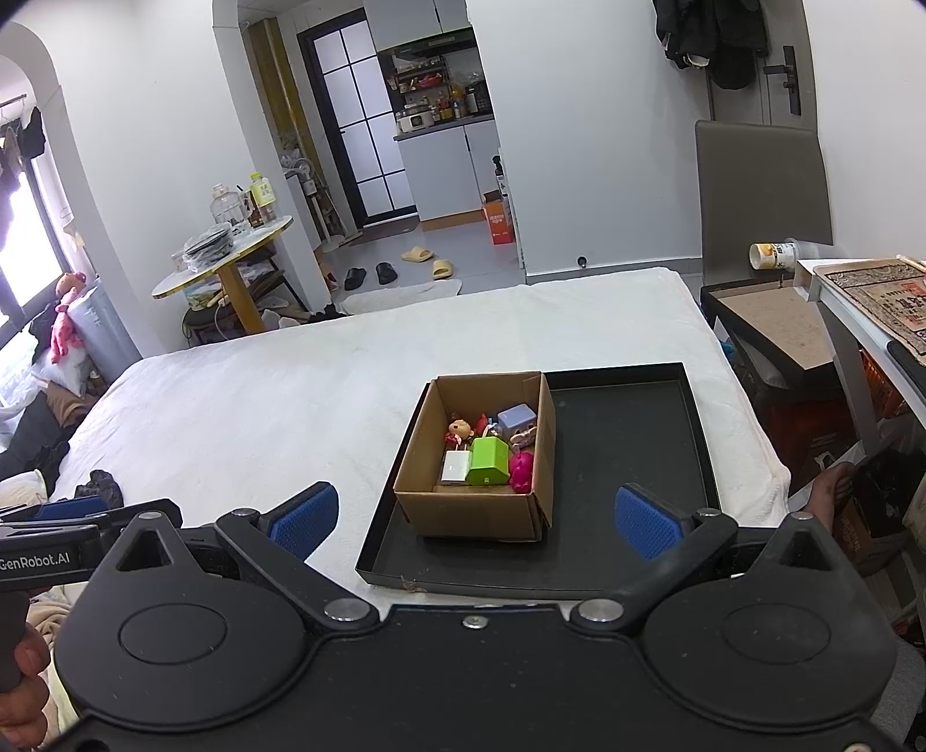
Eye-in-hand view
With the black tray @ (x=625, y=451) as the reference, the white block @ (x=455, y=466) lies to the left in the picture.
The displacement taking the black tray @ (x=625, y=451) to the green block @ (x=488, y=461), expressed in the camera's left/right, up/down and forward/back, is 17 cm to the left, 1 cm down and 2 cm back.
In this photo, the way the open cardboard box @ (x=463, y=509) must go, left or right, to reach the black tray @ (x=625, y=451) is right.
